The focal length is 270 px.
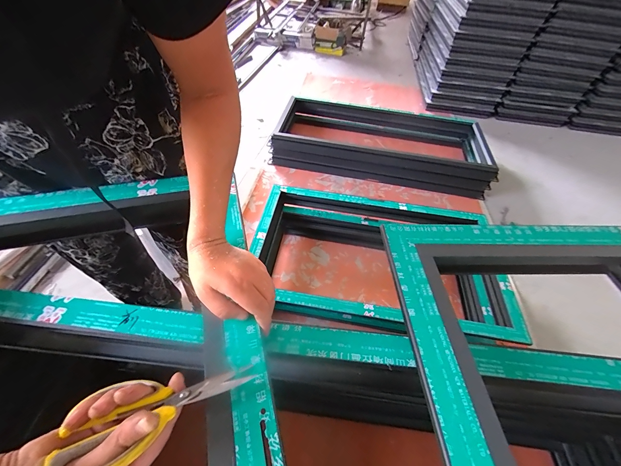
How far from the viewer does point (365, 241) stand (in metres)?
1.296

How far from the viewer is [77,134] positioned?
389 millimetres

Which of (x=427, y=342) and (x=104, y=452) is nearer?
(x=104, y=452)

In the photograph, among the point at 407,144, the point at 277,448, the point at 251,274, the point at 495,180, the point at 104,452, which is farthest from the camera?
the point at 407,144

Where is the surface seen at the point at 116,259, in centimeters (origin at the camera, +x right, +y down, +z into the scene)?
(-47.9, 6.6, 66.8)

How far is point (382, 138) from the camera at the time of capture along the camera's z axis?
1.903 m

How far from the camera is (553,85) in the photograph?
2071 mm

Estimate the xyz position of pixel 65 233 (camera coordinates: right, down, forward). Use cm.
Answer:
(-42.1, 0.0, 46.4)

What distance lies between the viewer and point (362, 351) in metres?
0.386

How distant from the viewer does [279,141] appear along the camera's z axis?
1.639 metres

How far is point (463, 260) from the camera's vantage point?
0.435 m

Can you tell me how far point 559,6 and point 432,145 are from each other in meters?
0.951

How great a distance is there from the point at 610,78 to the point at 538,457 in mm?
2333

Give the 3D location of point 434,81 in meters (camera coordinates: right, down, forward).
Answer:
(1.021, -1.251, 2.249)

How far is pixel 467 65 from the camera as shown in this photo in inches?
82.86

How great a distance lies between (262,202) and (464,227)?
46.80 inches

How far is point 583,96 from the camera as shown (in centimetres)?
197.3

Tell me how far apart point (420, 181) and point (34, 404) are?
1.764 m

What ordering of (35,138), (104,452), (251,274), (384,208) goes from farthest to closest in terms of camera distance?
(384,208), (35,138), (251,274), (104,452)

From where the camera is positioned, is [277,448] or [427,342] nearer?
[277,448]

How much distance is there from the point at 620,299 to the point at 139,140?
1.709 meters

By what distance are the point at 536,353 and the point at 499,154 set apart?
1945mm
